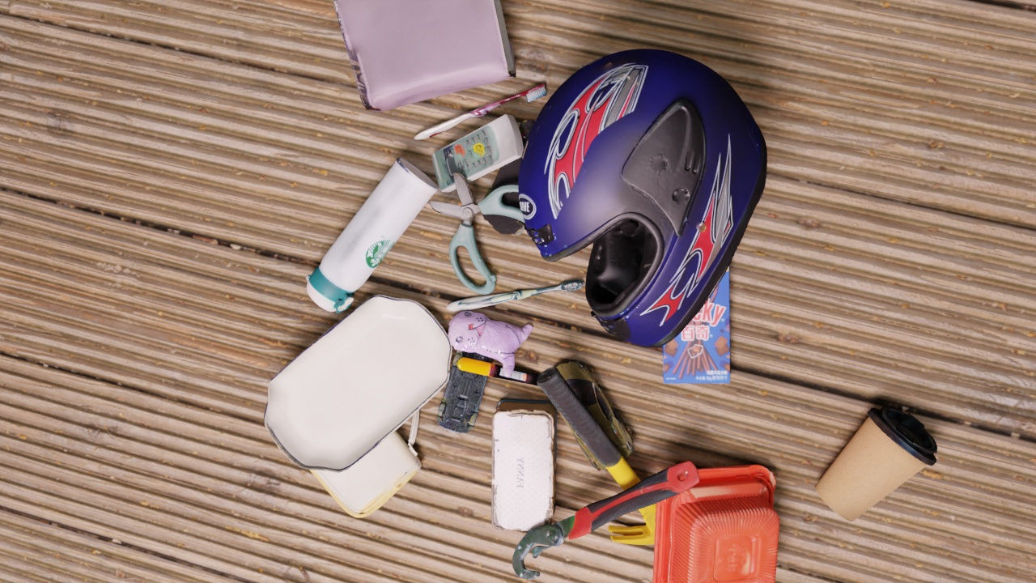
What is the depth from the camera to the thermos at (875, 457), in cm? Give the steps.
Edge pixels: (818, 496), (921, 423)
Physical size parallel to the image plane ≈ 15.7 cm
Size in the image = √((921 - 818)² + (496 - 423)²) = 126 px
Focal length ≈ 740 px
Depth = focal length · physical size / size in the image = 740 · 15.7 / 126 = 92.2 cm
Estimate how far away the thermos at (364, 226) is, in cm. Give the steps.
Edge pixels: (420, 170), (317, 306)
Physical size parallel to the image plane ≈ 22.8 cm
Size in the image = √((420 - 317)² + (306 - 170)²) = 171 px
Depth = focal length · physical size / size in the image = 740 · 22.8 / 171 = 98.7 cm
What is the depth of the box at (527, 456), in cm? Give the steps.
Edge pixels: (524, 399), (522, 531)
Physical size parallel to the image plane ≈ 18.0 cm
Size in the image = √((524 - 522)² + (531 - 399)²) = 132 px
Depth = focal length · physical size / size in the image = 740 · 18.0 / 132 = 100.9 cm
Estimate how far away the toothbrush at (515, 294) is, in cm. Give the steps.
Edge pixels: (446, 308), (585, 282)
Physical size parallel to the image plane ≈ 18.9 cm
Size in the image = √((585 - 446)² + (308 - 282)²) = 141 px
Depth = focal length · physical size / size in the image = 740 · 18.9 / 141 = 99.2 cm
